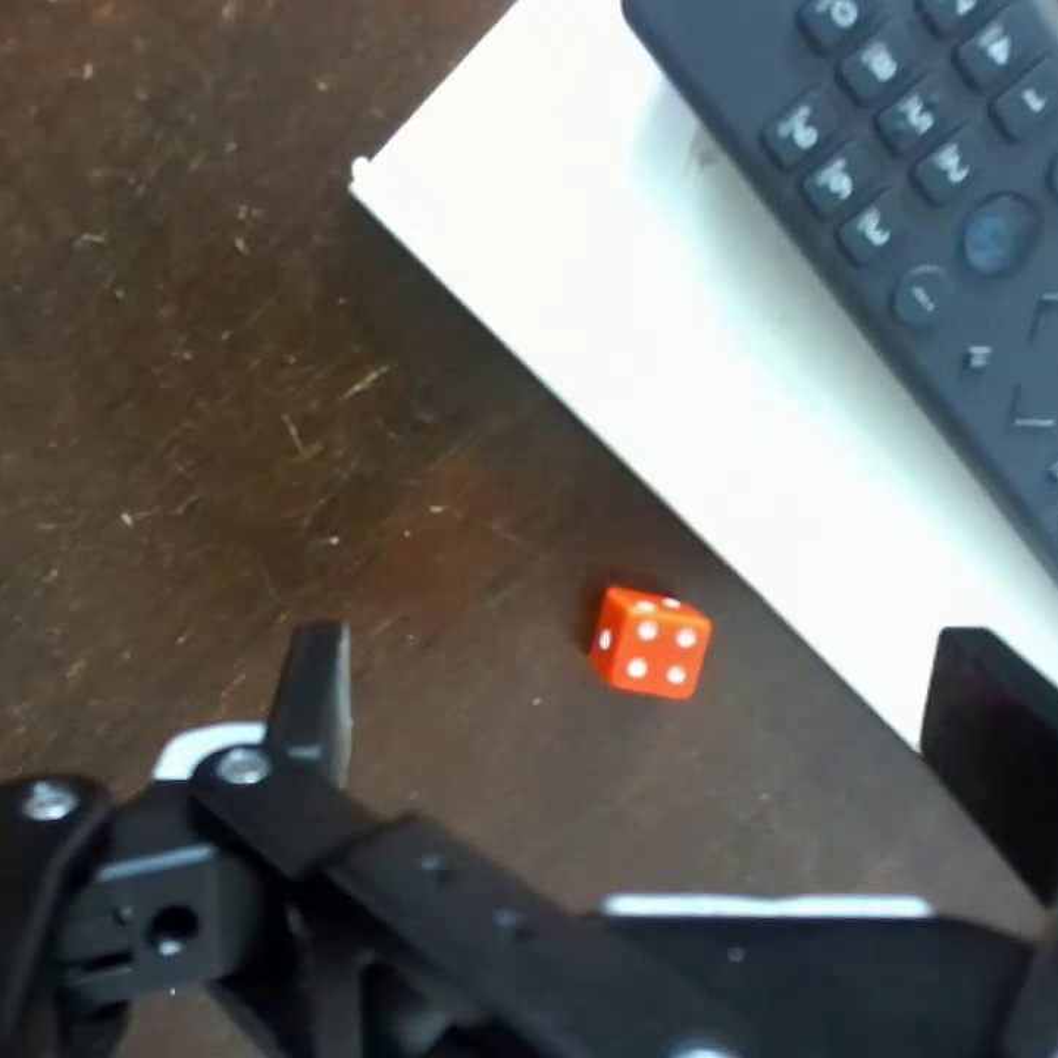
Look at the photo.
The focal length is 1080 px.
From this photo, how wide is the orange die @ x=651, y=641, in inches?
That'd be about 0.8 in.
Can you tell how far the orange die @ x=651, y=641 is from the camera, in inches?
Its depth is about 7.4 in.
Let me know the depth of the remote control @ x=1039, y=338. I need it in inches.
Maybe 6.6 in.
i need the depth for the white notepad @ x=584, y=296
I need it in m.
Roughly 0.186 m from the viewpoint.
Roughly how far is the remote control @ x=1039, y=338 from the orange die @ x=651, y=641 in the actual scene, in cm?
About 7.8 cm, straight-line.
